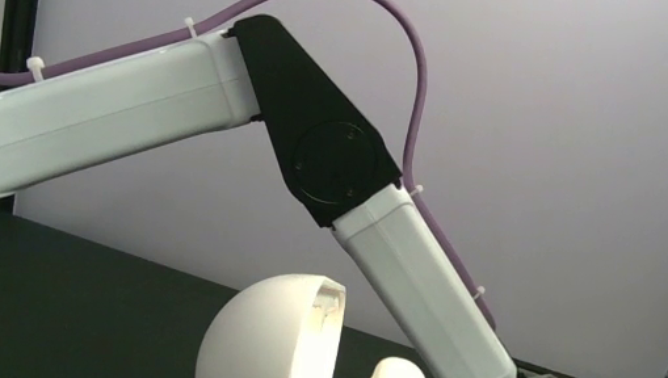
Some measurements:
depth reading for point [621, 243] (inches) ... 27.5
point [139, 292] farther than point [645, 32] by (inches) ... 3.9
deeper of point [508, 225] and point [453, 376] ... point [508, 225]
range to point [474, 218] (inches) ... 29.0
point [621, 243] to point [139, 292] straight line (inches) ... 24.1
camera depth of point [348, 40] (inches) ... 28.8
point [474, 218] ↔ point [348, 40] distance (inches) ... 11.2
